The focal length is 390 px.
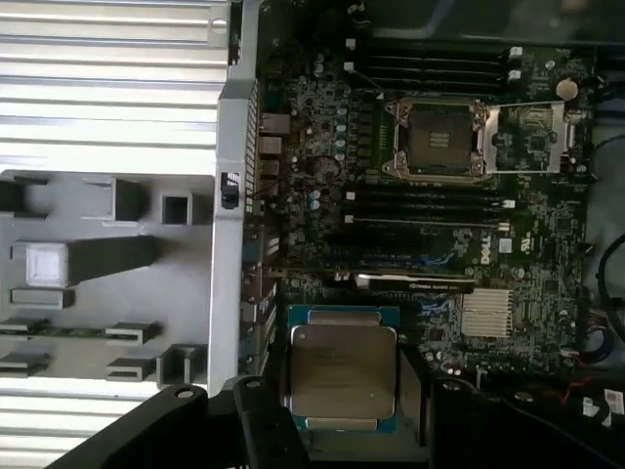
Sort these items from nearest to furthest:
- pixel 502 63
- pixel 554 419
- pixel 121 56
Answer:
1. pixel 554 419
2. pixel 502 63
3. pixel 121 56

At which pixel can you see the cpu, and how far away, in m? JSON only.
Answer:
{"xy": [343, 376], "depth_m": 0.156}

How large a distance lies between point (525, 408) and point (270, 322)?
23.0cm

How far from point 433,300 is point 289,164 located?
18.5 cm

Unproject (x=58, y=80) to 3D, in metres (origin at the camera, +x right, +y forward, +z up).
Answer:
(-0.257, 0.384, 0.159)

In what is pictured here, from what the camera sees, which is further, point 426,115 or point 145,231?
point 145,231

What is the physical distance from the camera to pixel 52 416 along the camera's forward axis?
0.40 meters

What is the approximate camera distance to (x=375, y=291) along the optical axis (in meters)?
0.36

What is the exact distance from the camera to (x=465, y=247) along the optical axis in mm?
362

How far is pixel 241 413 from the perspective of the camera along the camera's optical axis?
9.7 centimetres

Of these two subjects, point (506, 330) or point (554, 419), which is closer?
point (554, 419)

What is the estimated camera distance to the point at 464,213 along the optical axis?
0.36 meters

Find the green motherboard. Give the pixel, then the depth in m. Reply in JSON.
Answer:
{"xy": [323, 167], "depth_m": 0.358}

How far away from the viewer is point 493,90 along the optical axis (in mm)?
353

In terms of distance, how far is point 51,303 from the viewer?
376 millimetres

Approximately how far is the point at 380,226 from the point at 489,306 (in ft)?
0.41

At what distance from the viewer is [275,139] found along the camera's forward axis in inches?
13.01

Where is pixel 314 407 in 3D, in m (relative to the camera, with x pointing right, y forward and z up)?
(0.001, 0.157, -0.069)

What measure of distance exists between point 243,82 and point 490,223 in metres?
0.26
